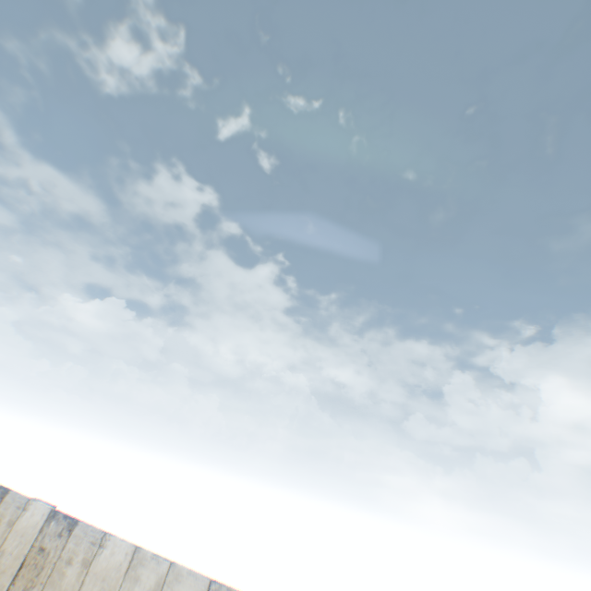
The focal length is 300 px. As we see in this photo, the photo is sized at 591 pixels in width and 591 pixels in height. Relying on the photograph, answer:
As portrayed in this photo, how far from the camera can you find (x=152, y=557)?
24.8ft

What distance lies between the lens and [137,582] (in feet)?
24.1

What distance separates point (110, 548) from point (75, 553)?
46.5 inches

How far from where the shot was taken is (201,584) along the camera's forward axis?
6891 millimetres

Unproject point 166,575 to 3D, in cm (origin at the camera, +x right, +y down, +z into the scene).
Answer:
(-314, 684, 721)

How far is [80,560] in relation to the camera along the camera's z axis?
317 inches

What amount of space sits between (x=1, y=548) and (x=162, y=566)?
5.99 metres

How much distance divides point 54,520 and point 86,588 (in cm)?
252

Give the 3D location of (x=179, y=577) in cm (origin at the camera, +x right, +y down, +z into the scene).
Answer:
(-279, 678, 711)

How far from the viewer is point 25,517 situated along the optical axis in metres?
9.37

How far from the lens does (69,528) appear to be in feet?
28.5

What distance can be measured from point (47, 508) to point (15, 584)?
1.72 meters

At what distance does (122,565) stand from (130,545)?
414 millimetres

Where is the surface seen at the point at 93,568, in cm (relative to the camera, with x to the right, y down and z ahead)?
(-535, 724, 784)

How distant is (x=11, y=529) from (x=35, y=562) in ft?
5.76

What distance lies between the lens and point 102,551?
26.3 feet

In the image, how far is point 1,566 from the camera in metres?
8.67

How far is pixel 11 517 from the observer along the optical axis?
9.53m
